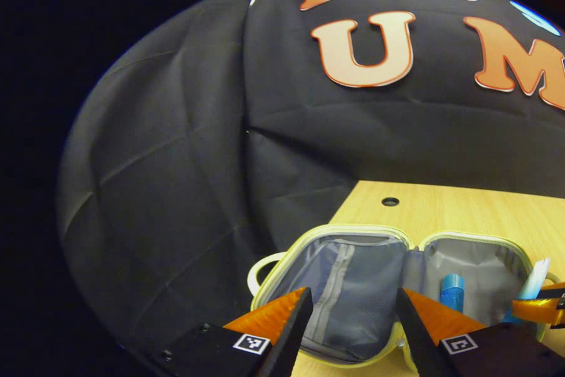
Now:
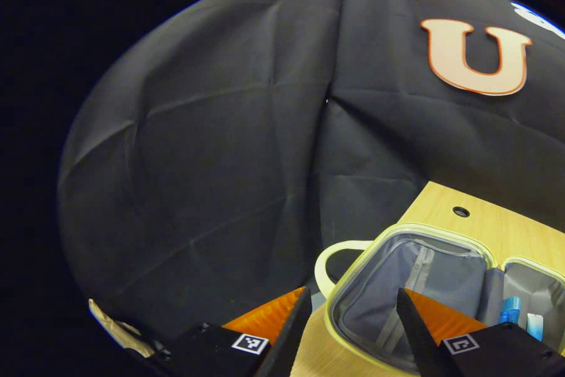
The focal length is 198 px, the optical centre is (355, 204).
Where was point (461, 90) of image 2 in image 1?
[357, 88]
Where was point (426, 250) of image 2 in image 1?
[346, 247]
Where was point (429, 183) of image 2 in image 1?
[360, 183]
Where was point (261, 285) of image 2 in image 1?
[241, 310]
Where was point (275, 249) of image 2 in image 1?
[240, 275]
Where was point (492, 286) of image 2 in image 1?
[409, 269]
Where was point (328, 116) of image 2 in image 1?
[252, 146]
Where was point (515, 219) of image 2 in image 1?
[453, 195]
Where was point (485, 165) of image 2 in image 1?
[403, 152]
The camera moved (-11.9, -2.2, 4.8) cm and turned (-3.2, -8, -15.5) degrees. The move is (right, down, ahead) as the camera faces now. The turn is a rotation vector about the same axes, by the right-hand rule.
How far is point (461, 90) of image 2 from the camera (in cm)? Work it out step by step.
Match in image 1: (357, 88)
Lens distortion: too large to triangulate
Depth by eye ≈ 40.2 cm
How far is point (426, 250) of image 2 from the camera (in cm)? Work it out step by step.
Match in image 1: (346, 247)
Lens distortion: too large to triangulate
Depth by eye ≈ 34.3 cm
